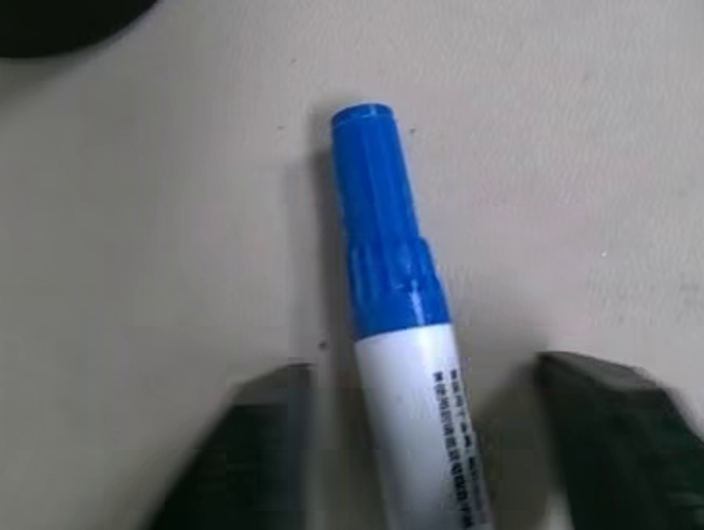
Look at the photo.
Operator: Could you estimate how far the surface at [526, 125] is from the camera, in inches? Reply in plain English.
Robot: Looks like 4.8 inches.
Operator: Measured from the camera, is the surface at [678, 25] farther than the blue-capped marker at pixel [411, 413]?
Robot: yes
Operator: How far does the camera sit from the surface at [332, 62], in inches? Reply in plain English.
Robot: Depth: 4.9 inches.
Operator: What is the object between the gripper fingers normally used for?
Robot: Writing or drawing
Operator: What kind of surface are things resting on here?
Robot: They are on a pale grey, lightly textured surface with a few small dark specks.
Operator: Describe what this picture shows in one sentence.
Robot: A marker with a blue cap and a white body lies on a pale grey surface between two blurry dark gripper fingers, with part of a black object at the top left.
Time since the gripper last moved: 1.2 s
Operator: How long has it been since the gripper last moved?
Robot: 1.2 seconds
